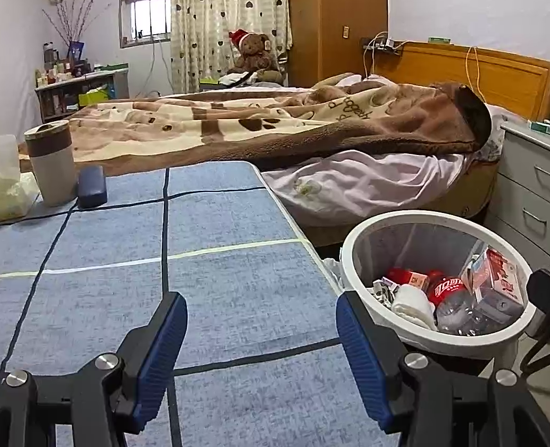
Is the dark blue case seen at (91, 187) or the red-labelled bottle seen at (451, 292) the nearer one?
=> the red-labelled bottle
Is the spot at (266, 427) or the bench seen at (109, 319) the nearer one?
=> the spot at (266, 427)
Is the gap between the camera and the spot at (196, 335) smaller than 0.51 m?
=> yep
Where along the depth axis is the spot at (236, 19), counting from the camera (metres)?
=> 2.382 m
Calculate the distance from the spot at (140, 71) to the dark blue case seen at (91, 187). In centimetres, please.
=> 249.9 cm
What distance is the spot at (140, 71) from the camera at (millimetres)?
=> 2440 mm
